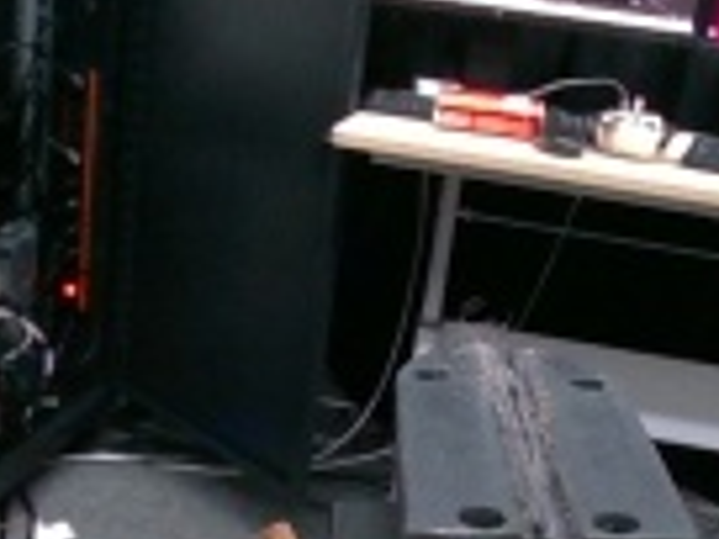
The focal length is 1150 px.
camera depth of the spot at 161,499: 2.0 m
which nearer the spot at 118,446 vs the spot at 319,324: the spot at 319,324
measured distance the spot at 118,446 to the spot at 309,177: 0.8 m
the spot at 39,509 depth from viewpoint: 1.9 m
